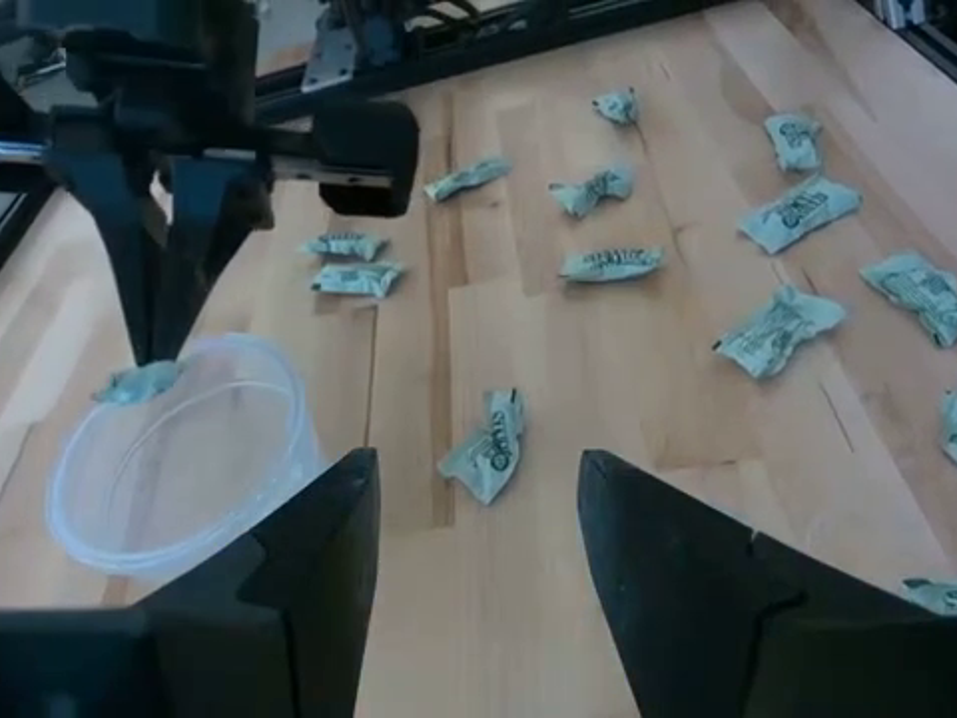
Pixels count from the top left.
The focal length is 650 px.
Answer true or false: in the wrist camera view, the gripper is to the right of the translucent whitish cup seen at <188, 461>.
true

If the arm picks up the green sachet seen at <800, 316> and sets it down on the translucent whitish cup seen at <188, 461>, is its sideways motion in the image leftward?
yes

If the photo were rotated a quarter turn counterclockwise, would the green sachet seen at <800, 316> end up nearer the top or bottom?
top

